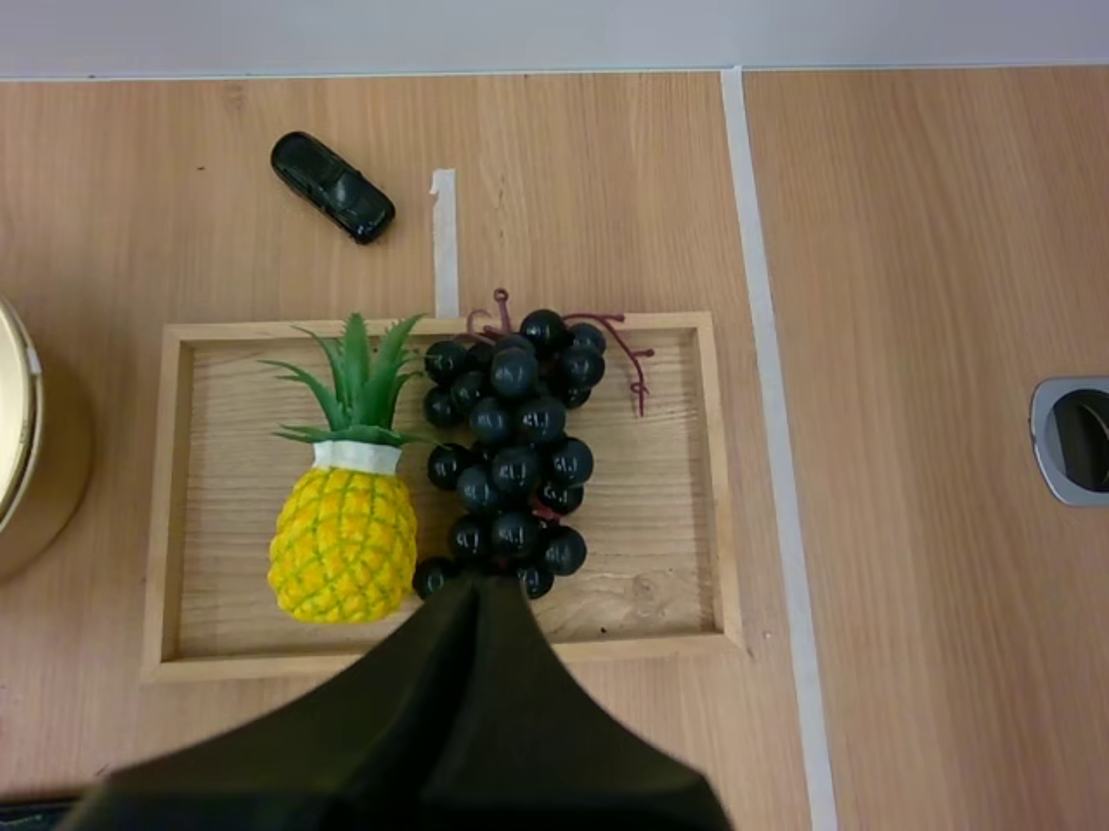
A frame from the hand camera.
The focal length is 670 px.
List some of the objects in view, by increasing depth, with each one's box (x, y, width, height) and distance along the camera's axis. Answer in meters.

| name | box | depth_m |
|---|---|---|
| yellow toy pineapple | [265, 313, 156, 310] | 0.259 |
| black grape bunch | [414, 289, 239, 310] | 0.268 |
| round beige container | [0, 298, 92, 282] | 0.277 |
| wooden tray | [142, 313, 598, 367] | 0.319 |
| black toy car | [270, 132, 125, 112] | 0.334 |

